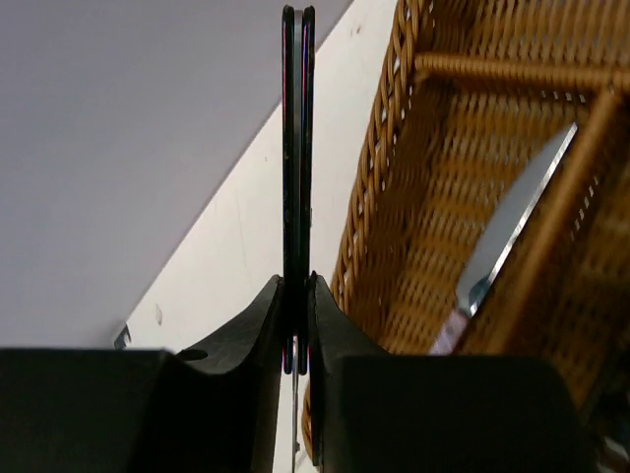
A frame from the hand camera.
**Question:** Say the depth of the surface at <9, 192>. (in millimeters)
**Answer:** 325 mm

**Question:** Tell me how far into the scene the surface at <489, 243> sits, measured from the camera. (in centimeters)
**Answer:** 22.2 cm

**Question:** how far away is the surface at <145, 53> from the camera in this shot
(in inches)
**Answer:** 10.6 in

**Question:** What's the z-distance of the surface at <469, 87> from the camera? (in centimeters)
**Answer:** 21.6 cm

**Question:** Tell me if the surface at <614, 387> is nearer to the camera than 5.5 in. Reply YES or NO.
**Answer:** NO

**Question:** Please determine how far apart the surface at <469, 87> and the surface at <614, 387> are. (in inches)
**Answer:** 6.7 in

